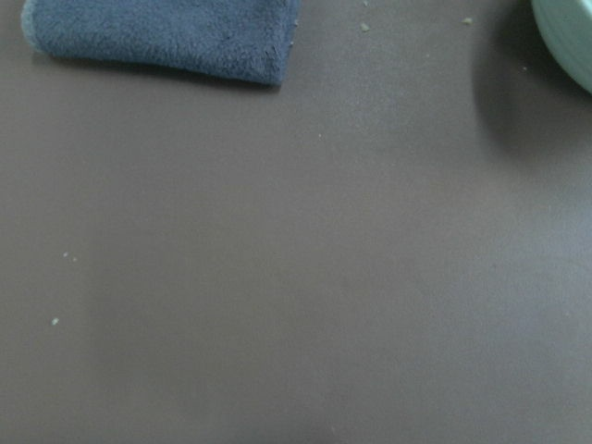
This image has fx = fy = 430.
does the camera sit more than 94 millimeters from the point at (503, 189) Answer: Yes
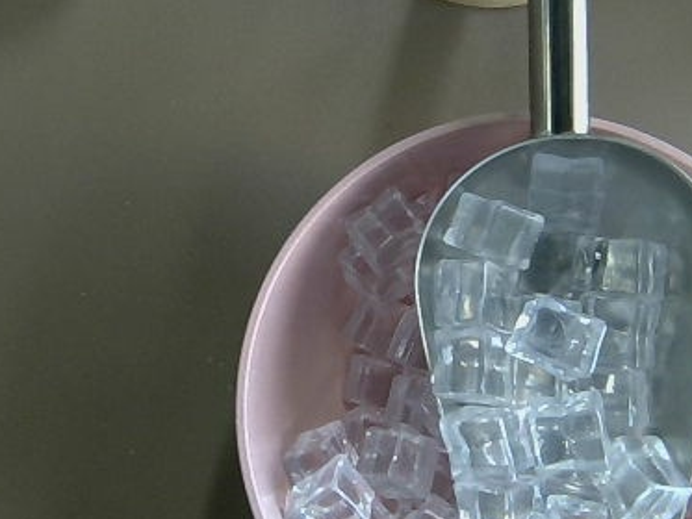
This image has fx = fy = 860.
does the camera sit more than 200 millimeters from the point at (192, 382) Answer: Yes
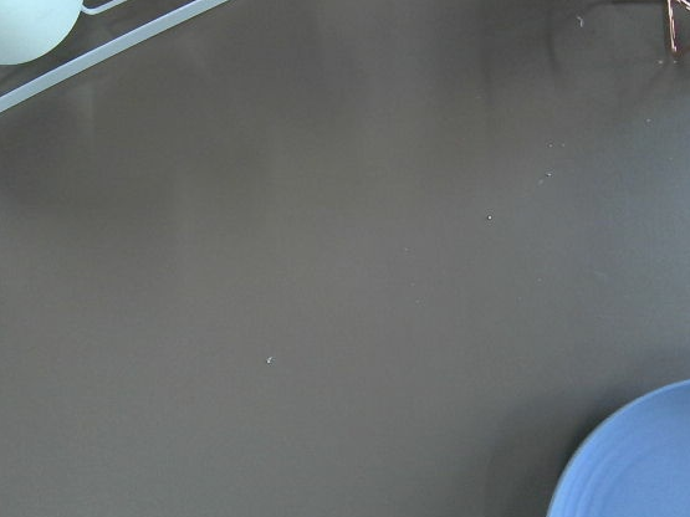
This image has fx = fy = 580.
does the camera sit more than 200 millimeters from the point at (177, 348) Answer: Yes
